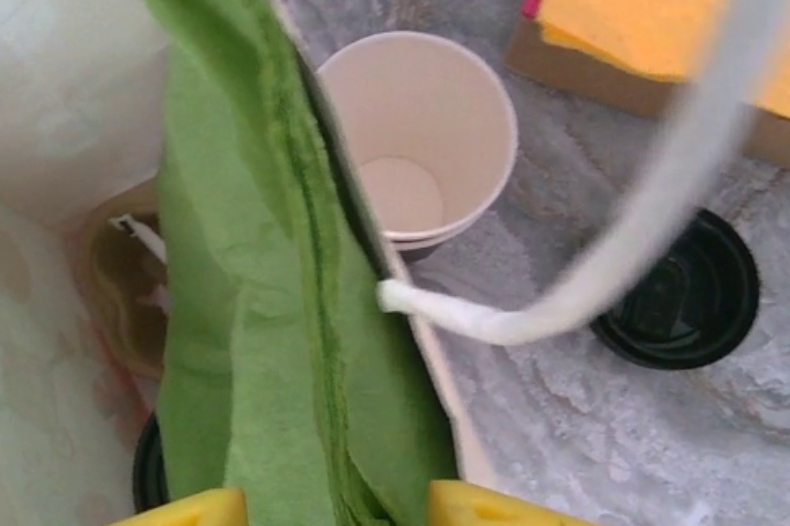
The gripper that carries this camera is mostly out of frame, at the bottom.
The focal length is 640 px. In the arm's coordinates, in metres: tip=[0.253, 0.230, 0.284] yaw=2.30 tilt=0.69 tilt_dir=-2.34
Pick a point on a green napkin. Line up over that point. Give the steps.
Green napkin: at (298, 399)
Going straight down, the gripper lands at: (338, 515)
Gap right in the image ≈ -0.014 m
Gap up in the image ≈ 0.020 m
Image right, in the arm's axes = (cos(yaw), sin(yaw)) = (cos(2.30), sin(2.30)) = (-0.666, 0.746)
Image up, in the arm's axes = (-sin(yaw), cos(yaw)) = (-0.746, -0.666)
Move = gap right · image right + gap up · image up = -0.014 · (-0.666, 0.746) + 0.020 · (-0.746, -0.666) = (-0.006, -0.024) m
Goal = tip + move = (0.253, 0.230) + (-0.006, -0.024) = (0.247, 0.206) m
Length of the move = √((-0.006)² + (-0.024)²) = 0.025 m
Lined up to begin with (within 0.02 m)? 0.025 ≥ 0.02, so no
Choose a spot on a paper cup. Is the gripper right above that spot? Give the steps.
Paper cup: at (424, 111)
Going straight down, the gripper lands at: (338, 515)
Gap right in the image ≈ 0.033 m
Gap up in the image ≈ 0.152 m
Image right, in the arm's axes = (cos(yaw), sin(yaw)) = (cos(2.30), sin(2.30)) = (-0.666, 0.746)
Image up, in the arm's axes = (-sin(yaw), cos(yaw)) = (-0.746, -0.666)
Move = gap right · image right + gap up · image up = 0.033 · (-0.666, 0.746) + 0.152 · (-0.746, -0.666) = (-0.135, -0.077) m
Goal = tip + move = (0.253, 0.230) + (-0.135, -0.077) = (0.118, 0.153) m
Length of the move = √((-0.135)² + (-0.077)²) = 0.155 m
Lined up (within 0.02 m)? 0.155 ≥ 0.02, so no
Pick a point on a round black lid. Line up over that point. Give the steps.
Round black lid: at (689, 313)
Going straight down, the gripper lands at: (338, 515)
Gap right in the image ≈ 0.179 m
Gap up in the image ≈ 0.073 m
Image right, in the arm's axes = (cos(yaw), sin(yaw)) = (cos(2.30), sin(2.30)) = (-0.666, 0.746)
Image up, in the arm's axes = (-sin(yaw), cos(yaw)) = (-0.746, -0.666)
Move = gap right · image right + gap up · image up = 0.179 · (-0.666, 0.746) + 0.073 · (-0.746, -0.666) = (-0.174, 0.085) m
Goal = tip + move = (0.253, 0.230) + (-0.174, 0.085) = (0.079, 0.315) m
Length of the move = √((-0.174)² + 0.085²) = 0.194 m
Lined up to begin with (within 0.02 m)? 0.194 ≥ 0.02, so no
